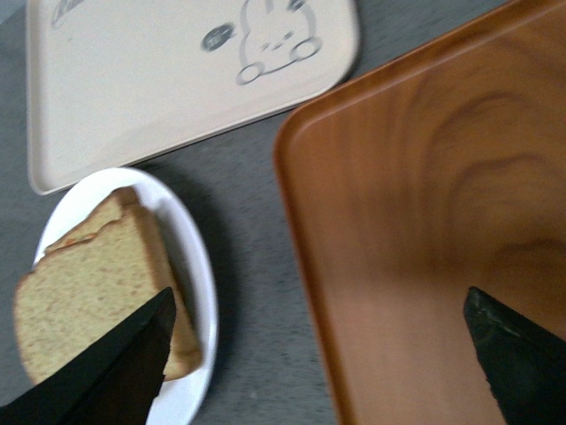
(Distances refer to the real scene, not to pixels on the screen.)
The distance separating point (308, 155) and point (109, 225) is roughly 0.14 m.
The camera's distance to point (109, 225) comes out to 0.23 m.
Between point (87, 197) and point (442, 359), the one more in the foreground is point (442, 359).
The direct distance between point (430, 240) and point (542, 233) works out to 0.05 m.
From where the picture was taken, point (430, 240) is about 0.19 m away.
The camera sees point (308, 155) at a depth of 0.23 m.
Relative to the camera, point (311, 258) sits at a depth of 0.22 m.
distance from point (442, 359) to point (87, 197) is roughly 0.28 m
